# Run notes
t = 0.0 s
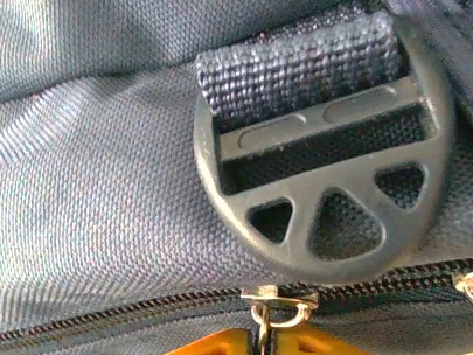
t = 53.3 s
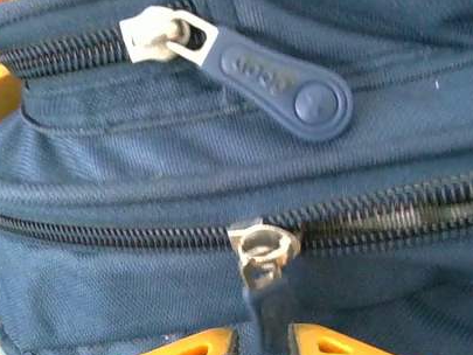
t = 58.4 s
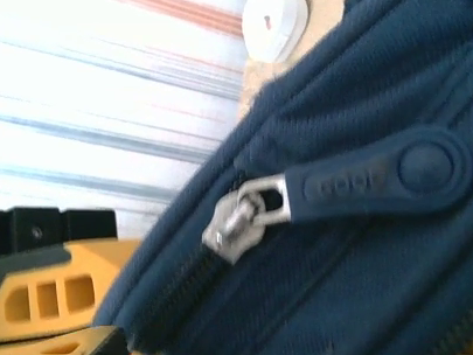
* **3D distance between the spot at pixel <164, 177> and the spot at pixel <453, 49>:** 27.1in
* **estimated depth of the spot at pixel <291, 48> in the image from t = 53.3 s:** 3.8in
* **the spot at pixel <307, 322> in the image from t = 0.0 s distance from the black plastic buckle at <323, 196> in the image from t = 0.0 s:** 1.6in
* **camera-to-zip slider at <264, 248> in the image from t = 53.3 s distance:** 3.6in
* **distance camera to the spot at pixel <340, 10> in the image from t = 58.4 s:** 18.3in
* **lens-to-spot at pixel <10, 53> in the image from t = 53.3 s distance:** 4.4in
